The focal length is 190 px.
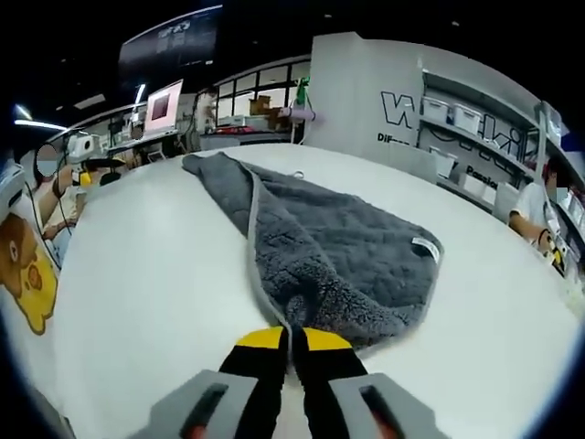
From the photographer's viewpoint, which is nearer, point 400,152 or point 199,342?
point 199,342

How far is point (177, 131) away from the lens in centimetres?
62.3

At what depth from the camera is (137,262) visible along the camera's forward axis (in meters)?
0.165

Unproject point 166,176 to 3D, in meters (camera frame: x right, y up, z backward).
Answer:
(-0.379, 0.177, -0.461)

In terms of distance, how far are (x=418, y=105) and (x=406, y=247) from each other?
201.8 cm

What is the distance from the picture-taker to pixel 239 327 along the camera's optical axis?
5.05 inches

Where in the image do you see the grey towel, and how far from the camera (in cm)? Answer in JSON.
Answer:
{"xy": [343, 265], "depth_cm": 18.5}

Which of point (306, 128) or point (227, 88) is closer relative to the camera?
point (306, 128)

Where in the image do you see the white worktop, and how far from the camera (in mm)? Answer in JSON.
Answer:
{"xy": [155, 274], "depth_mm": 158}

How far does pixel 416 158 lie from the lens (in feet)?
3.774

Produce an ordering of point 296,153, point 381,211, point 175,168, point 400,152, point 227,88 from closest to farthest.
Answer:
point 381,211 → point 175,168 → point 296,153 → point 400,152 → point 227,88

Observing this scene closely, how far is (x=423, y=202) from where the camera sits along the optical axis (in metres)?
0.434

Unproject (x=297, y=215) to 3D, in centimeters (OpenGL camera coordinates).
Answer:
(0.5, 2.7, -26.3)

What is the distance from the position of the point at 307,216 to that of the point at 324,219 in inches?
0.92

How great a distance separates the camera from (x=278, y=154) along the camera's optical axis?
77.9 cm

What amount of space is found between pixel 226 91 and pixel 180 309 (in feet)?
20.968

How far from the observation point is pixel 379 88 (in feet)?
5.962

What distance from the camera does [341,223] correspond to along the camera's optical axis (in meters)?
0.256

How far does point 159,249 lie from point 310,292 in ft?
0.608
